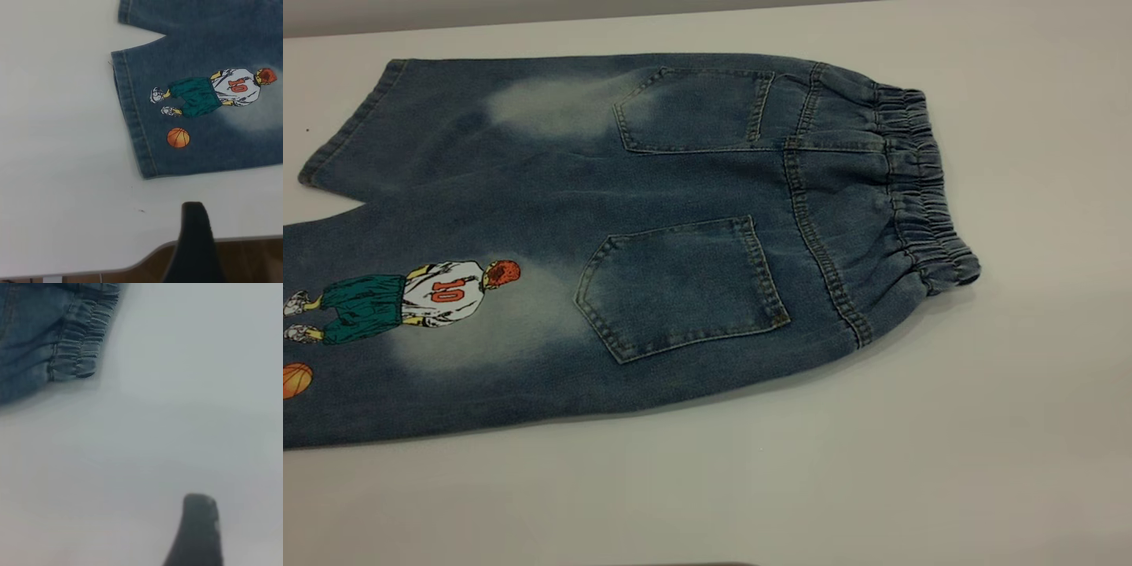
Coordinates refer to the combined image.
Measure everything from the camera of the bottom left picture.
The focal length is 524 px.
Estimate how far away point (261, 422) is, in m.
0.48
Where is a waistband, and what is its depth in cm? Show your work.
Pixel: (94, 308)
Opposite edges: (77, 292), (114, 306)
Size in the image = sqrt((114 - 77)^2 + (306 - 292)^2) = 40 px
True size ≈ 3.8 cm
Depth = focal length * true size / size in the image = 524 * 3.8 / 40 = 49.8 cm
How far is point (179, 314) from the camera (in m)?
0.54
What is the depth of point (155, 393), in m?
0.49
